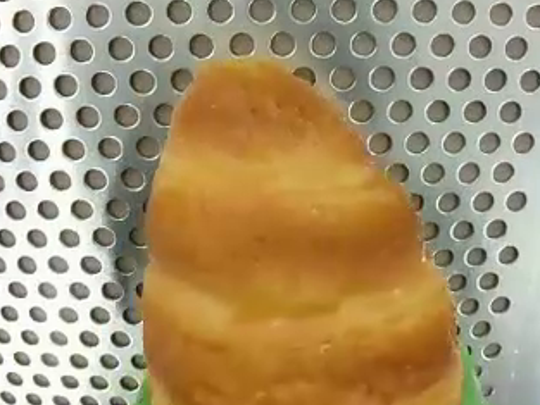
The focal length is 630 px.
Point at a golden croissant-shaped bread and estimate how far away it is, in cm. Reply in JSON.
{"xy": [306, 373], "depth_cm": 9.3}
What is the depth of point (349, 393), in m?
0.094
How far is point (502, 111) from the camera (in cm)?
13.0
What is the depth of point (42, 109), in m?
0.123
